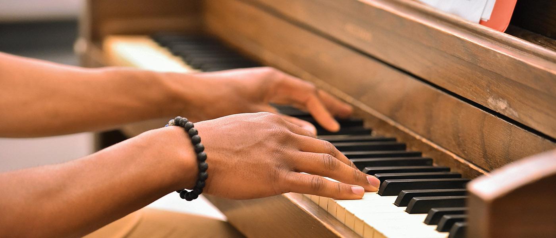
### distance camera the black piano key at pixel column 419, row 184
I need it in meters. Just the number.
0.855

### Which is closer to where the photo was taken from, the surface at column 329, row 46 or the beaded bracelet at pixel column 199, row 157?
beaded bracelet at pixel column 199, row 157

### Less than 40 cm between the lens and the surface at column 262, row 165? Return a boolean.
false

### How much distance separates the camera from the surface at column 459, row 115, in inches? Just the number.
35.9

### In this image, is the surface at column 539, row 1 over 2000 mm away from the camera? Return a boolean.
false

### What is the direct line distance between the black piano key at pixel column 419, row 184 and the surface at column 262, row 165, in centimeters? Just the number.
15.7

